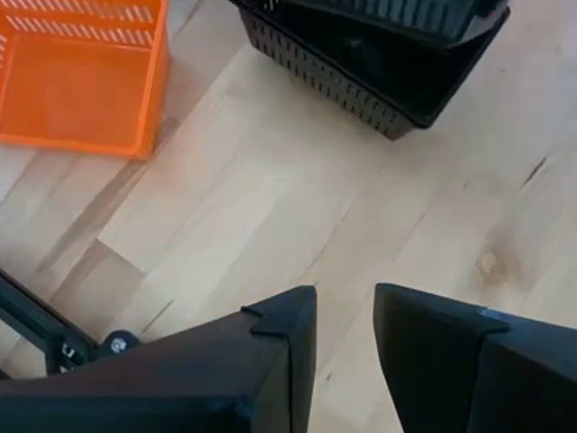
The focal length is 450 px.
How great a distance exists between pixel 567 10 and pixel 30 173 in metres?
0.439

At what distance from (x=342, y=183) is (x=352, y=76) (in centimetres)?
8.0

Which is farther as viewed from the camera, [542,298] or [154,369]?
[542,298]

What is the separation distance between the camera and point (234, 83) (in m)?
0.342

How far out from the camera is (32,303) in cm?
31.9

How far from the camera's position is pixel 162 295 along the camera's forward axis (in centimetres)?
31.6

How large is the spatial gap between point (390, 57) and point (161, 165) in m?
0.175

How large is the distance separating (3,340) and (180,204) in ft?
0.543

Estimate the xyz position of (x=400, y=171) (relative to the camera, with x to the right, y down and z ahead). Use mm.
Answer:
(83, -34, 335)

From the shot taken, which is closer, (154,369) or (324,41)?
(154,369)

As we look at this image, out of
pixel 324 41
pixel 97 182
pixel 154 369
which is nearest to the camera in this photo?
pixel 154 369

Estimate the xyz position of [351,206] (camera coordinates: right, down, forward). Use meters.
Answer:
(0.046, -0.008, 0.330)

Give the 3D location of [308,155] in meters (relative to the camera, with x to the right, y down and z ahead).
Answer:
(0.015, -0.045, 0.335)

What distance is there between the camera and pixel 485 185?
33.5 cm

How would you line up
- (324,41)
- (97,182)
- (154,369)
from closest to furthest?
(154,369)
(324,41)
(97,182)

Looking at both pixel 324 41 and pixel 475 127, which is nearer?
pixel 324 41

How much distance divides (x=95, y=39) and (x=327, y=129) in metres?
0.195

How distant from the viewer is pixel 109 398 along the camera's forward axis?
0.116 feet

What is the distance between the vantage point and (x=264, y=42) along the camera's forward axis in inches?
12.39

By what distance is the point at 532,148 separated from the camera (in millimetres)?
340

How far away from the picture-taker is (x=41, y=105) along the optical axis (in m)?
0.354

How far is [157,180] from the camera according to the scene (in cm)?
33.0

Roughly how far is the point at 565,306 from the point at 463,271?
0.080 metres
